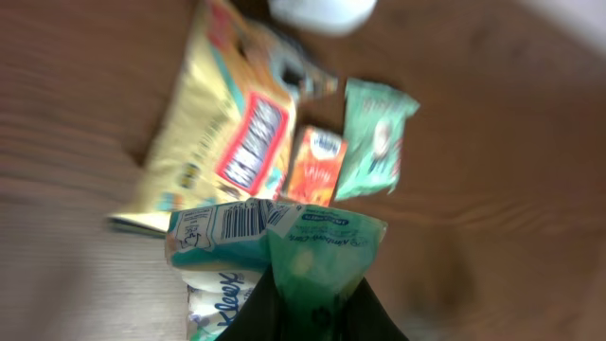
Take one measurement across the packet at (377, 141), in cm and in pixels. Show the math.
Physical size ≈ 12.1 cm
Opposite edges: (373, 192), (383, 85)
Size in the image = √((383 - 373)² + (192 - 85)²) = 107 px
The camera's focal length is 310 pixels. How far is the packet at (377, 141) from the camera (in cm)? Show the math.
Depth = focal length × physical size / size in the image = 310 × 12.1 / 107 = 35.1 cm
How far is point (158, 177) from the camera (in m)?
0.230
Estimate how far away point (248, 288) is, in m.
0.109
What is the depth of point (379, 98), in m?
0.324
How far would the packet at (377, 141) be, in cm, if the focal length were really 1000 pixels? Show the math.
Depth = focal length × physical size / size in the image = 1000 × 12.1 / 107 = 113.1 cm
